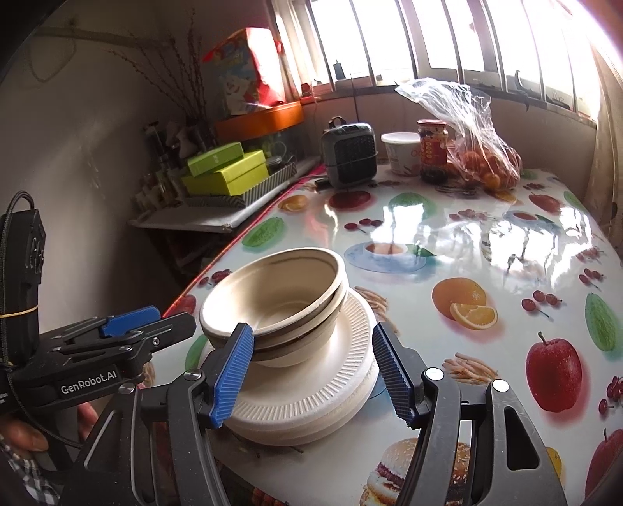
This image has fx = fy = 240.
> Tell me the distance from the camera to point x=287, y=173.
(A) 64.6 cm (B) 37.2 cm
(A) 64.6 cm
> Tell me the distance from the camera to point x=446, y=294.
(A) 66.9 cm (B) 39.2 cm (C) 23.0 cm
(C) 23.0 cm
> Tell me the distance from the camera to point x=293, y=282.
(A) 23.7 cm (B) 50.0 cm (C) 34.5 cm
(A) 23.7 cm
> Tell me the distance from the camera to point x=227, y=147.
(A) 113.1 cm (B) 25.0 cm (C) 240.6 cm (D) 53.1 cm
(D) 53.1 cm
> Tell me the distance from the camera to point x=414, y=413.
(A) 2.1 cm (B) 6.1 cm (C) 3.6 cm
(B) 6.1 cm
